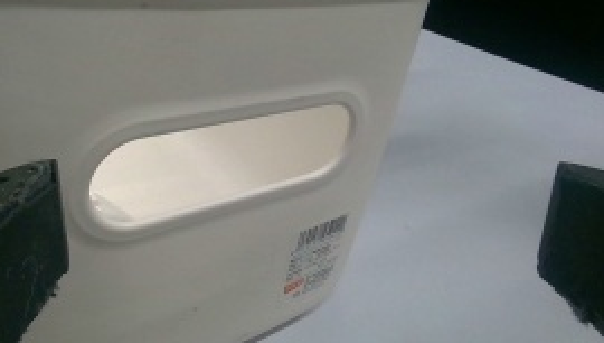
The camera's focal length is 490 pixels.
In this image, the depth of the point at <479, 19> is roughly 1050 mm.
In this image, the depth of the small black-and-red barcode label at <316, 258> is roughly 205 mm.
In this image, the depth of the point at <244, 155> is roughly 302 mm.
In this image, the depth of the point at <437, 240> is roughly 301 mm.
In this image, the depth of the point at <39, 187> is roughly 75 mm.
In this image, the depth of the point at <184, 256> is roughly 152 mm.
